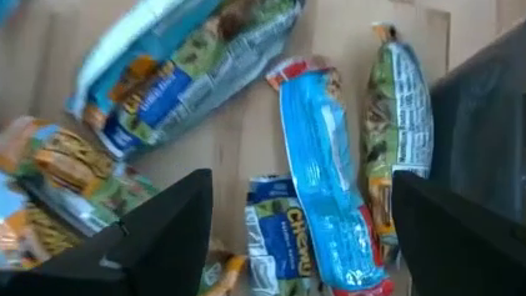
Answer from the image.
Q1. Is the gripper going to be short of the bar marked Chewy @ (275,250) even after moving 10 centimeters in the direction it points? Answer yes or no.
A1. No

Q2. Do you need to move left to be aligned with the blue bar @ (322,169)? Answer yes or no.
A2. No

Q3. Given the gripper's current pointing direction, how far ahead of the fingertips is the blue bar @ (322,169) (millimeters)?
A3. About 82 millimeters

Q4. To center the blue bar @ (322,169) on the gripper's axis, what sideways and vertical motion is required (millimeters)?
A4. Right by 18 millimeters, down by 37 millimeters

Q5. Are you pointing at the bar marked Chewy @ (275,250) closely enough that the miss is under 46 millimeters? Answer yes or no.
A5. No

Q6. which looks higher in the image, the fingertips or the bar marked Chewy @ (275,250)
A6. The fingertips

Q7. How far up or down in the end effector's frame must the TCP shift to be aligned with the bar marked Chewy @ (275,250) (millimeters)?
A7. Down by 70 millimeters

